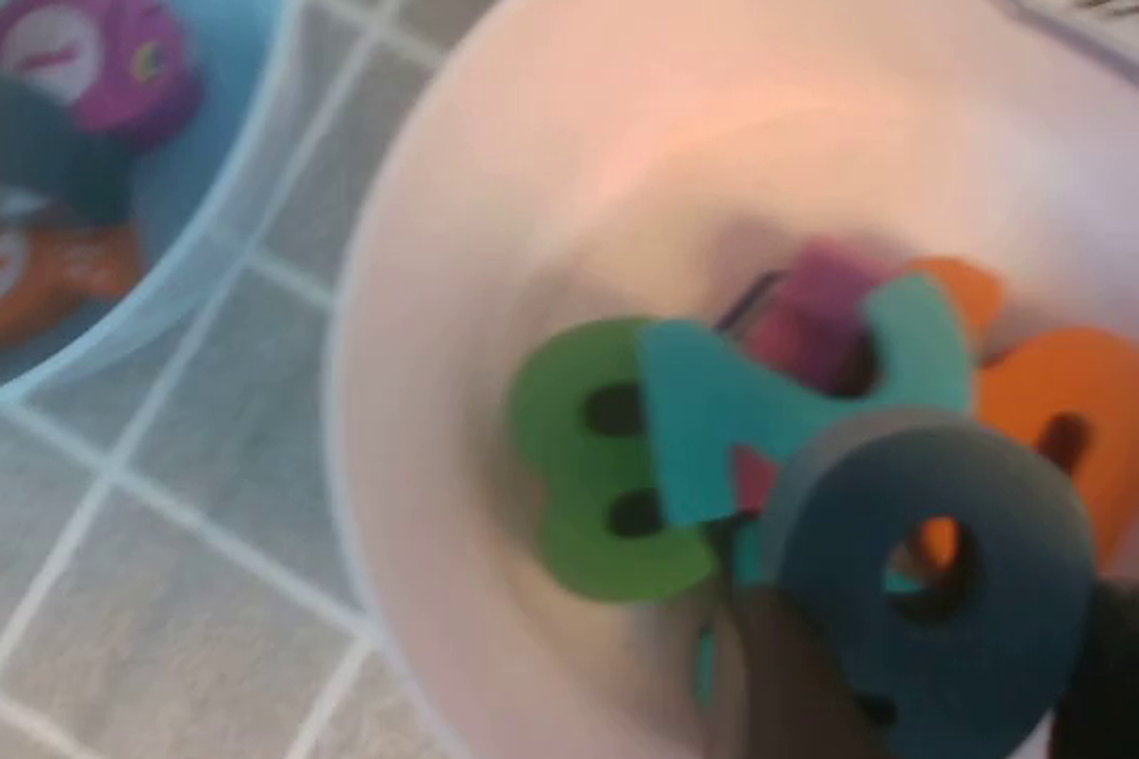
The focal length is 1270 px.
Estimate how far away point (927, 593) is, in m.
0.120
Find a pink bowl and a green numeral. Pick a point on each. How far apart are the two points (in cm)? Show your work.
Pink bowl: at (635, 167), depth ~ 18.1 cm
Green numeral: at (595, 465), depth ~ 17.1 cm
Gap in the image plane ~ 4.3 cm
Depth gap = 18.1 - 17.1 = 1.0 cm
Distance = sqrt(gap in the image plane**2 + depth gap**2) = sqrt(4.3**2 + 1.0**2) = 4.4 cm
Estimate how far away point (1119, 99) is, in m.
0.160
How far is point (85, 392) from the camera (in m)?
0.198
